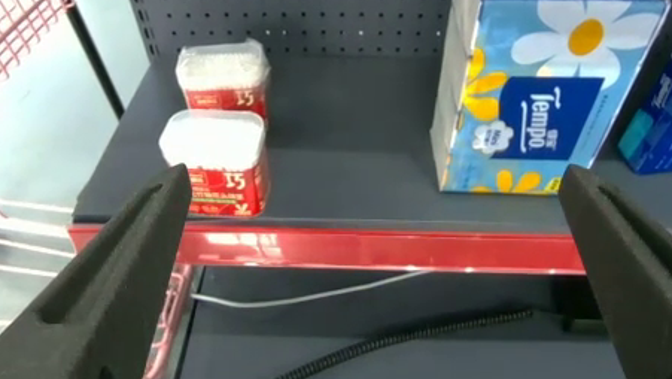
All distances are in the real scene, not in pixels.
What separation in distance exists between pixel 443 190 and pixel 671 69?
0.244m

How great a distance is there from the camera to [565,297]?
0.888 meters

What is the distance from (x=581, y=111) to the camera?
0.425 meters

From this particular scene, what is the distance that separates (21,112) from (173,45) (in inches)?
38.28

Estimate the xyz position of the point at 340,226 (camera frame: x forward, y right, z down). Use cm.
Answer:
(48.0, 0.5, 3.6)

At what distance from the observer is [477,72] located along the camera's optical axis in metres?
0.399

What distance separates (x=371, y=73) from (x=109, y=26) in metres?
1.582

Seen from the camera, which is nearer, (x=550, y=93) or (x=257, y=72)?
(x=550, y=93)

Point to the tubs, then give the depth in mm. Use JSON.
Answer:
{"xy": [215, 160], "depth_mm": 433}

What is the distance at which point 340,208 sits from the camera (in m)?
0.493

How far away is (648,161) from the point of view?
1.709 feet

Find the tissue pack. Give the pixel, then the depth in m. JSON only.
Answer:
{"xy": [553, 72], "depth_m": 0.399}

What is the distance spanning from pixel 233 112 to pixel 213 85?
74 millimetres

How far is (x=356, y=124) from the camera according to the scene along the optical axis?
0.590 meters

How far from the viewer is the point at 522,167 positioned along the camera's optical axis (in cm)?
47.4

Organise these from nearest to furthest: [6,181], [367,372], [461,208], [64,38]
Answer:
1. [461,208]
2. [367,372]
3. [6,181]
4. [64,38]

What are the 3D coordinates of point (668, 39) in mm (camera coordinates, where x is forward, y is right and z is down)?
(650, 437, -197)

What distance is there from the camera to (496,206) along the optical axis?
493mm

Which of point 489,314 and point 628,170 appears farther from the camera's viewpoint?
point 489,314
